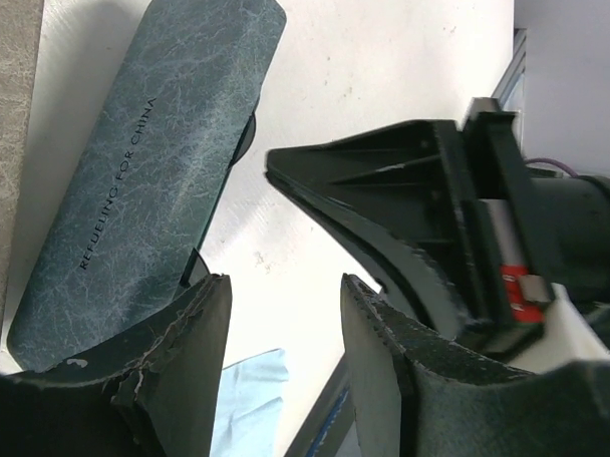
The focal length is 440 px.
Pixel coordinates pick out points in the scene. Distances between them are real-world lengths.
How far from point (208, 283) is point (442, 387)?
3.38 inches

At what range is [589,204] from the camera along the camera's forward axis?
161mm

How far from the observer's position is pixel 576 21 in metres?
0.648

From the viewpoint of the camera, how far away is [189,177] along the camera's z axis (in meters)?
0.141

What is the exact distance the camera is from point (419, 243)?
6.45 inches

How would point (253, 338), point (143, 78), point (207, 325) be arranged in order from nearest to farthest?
point (207, 325)
point (143, 78)
point (253, 338)

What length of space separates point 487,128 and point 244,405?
272mm

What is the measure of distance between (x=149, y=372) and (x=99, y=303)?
0.089 m

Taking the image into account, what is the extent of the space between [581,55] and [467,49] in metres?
0.287

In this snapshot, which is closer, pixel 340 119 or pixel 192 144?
pixel 192 144

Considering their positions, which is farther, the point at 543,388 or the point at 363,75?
the point at 363,75

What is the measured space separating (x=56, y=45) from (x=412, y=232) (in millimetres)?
163

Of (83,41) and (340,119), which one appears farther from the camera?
(340,119)

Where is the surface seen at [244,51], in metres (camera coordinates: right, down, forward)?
(-0.022, -0.061, 0.146)

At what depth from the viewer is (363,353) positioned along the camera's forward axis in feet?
0.344

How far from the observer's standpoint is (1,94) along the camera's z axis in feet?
0.422

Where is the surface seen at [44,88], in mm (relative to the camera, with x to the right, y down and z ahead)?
(-107, -57, 167)

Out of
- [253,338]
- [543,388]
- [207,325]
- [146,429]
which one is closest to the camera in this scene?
[543,388]

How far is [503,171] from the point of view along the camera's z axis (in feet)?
0.528

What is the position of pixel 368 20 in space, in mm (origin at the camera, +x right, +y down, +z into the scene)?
(49, -168, 345)

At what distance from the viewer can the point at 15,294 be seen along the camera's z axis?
17.6 centimetres

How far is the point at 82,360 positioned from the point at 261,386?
298mm

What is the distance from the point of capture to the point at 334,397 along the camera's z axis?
469 mm
